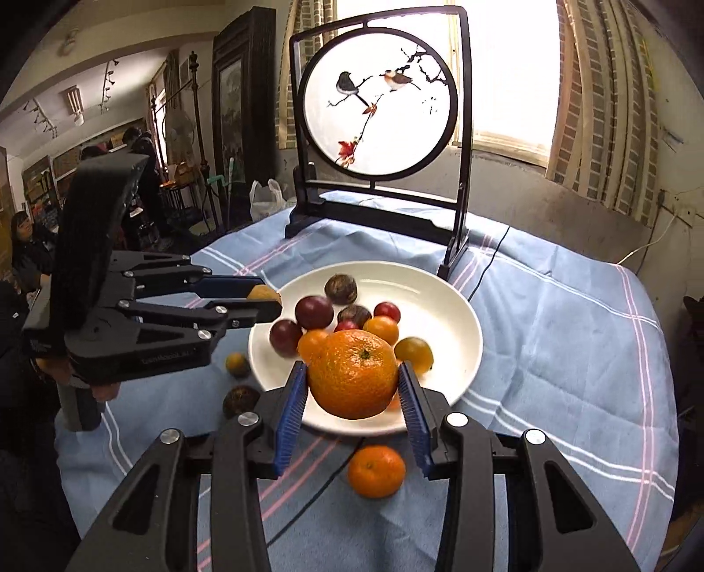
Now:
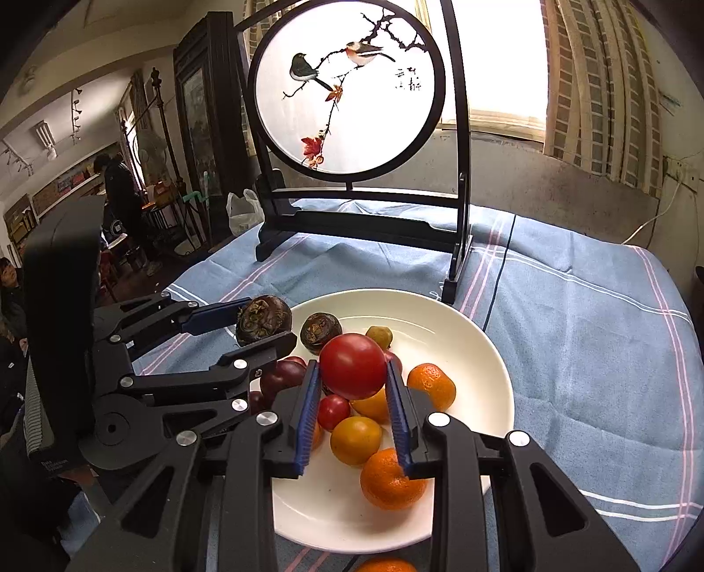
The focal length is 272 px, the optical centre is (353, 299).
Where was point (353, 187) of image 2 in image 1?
[375, 186]
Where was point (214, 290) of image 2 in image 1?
[248, 254]
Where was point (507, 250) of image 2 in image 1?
[496, 251]
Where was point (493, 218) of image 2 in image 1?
[489, 226]
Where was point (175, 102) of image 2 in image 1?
[209, 87]
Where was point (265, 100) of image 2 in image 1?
[311, 104]
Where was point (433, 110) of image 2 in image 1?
[446, 130]
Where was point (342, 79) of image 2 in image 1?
[378, 99]
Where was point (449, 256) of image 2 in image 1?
[445, 248]
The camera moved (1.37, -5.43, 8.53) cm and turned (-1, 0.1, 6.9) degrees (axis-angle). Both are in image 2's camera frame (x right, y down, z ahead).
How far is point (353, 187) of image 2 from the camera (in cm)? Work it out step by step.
Same point in image 1: (375, 186)
Lens distortion: too large to triangulate
Depth ≈ 38.4 cm
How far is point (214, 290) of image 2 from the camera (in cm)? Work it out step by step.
Same point in image 1: (248, 254)
Lens distortion: too large to triangulate
Depth ≈ 41.1 cm
